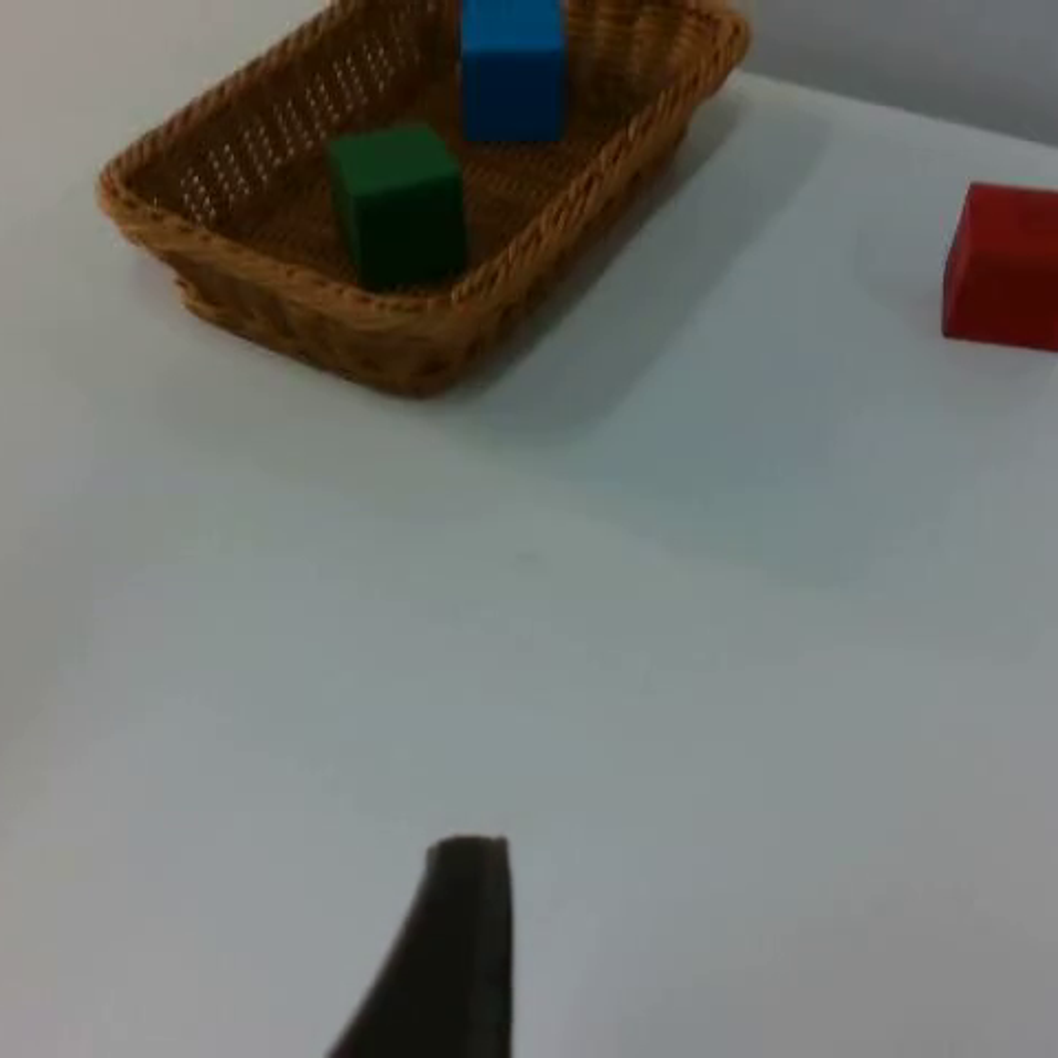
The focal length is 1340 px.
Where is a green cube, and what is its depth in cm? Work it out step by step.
Pixel: (397, 203)
Edge pixels: (341, 216), (461, 198)
Apparent size = √((461 − 341)² + (216 − 198)²) = 121 px
True size ≈ 5.3 cm
Depth = focal length × true size ÷ apparent size = 1340 × 5.3 ÷ 121 = 58.7 cm
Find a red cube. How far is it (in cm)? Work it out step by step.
Pixel: (1017, 265)
Edge pixels: (1010, 344), (1029, 187)
Apparent size = √((1029 − 1010)² + (344 − 187)²) = 158 px
True size ≈ 6.6 cm
Depth = focal length × true size ÷ apparent size = 1340 × 6.6 ÷ 158 = 56.0 cm
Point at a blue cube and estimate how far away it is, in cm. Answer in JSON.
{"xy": [512, 62], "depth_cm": 65.1}
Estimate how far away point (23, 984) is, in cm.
41.0
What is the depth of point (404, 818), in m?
0.44
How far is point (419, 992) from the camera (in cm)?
8.9
